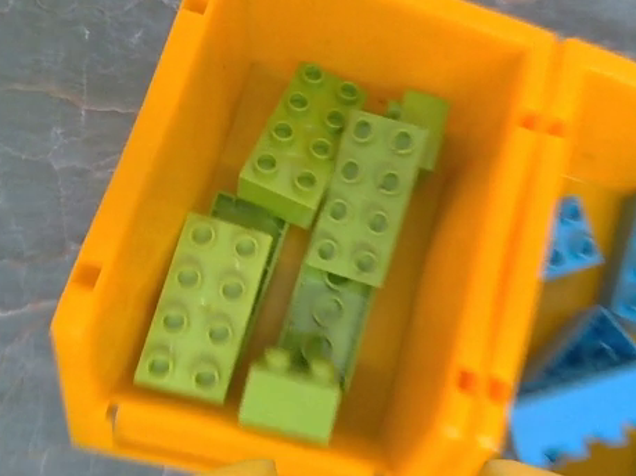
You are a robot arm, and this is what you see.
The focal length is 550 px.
width of the lime lego - 3.2 cm
the orange bin at (108, 256) / the lime lego at (366, 199) distance - 9.6 cm
